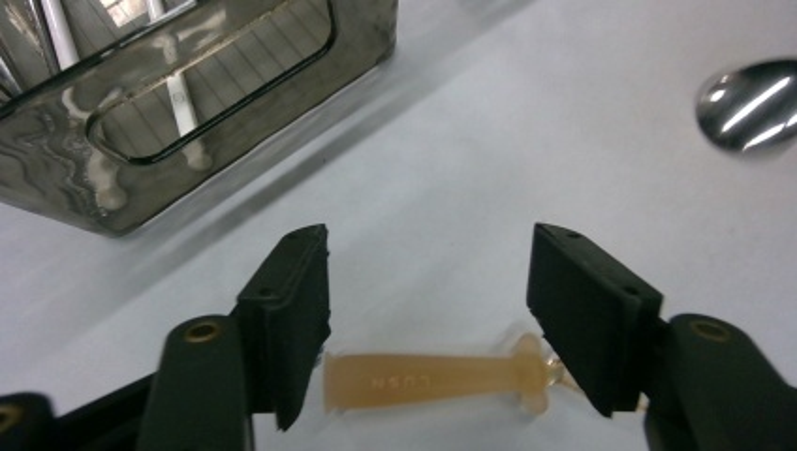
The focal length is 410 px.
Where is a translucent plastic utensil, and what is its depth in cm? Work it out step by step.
Location: (369, 380)
Opposite edges: (326, 371), (563, 375)
Apparent size = √((563 − 326)² + (375 − 371)²) = 237 px
True size ≈ 8.8 cm
Depth = focal length × true size / apparent size = 410 × 8.8 / 237 = 15.2 cm
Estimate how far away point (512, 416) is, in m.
0.15
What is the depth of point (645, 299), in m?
0.07
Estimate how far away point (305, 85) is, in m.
0.16
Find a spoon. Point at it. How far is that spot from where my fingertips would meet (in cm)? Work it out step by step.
Where the fingertips would meet: at (433, 253), depth ≈ 11.4 cm
Spoon: at (749, 98), depth ≈ 17.8 cm
Ahead = object depth − fingertip depth = 17.8 − 11.4 = 6.4 cm
Right of the fingertips ≈ 14.4 cm
Down from the fingertips ≈ -6.3 cm
Total distance = √(ahead² + right² + down²) = √(6.4² + 14.4² + (-6.3)²) = 17.0 cm
